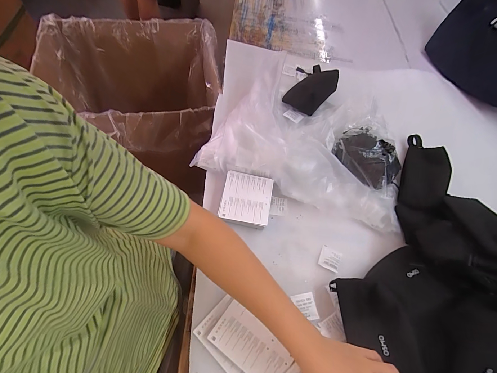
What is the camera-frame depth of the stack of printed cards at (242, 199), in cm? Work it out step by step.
Edge pixels: (252, 174), (241, 223)
Real size parallel to the image plane ~ 9.8 cm
Size in the image = sqrt((252 - 241)**2 + (223 - 174)**2) = 50 px
Focal length ~ 250 px
Distance = focal length * real size / size in the image = 250 * 9.8 / 50 = 49.0 cm
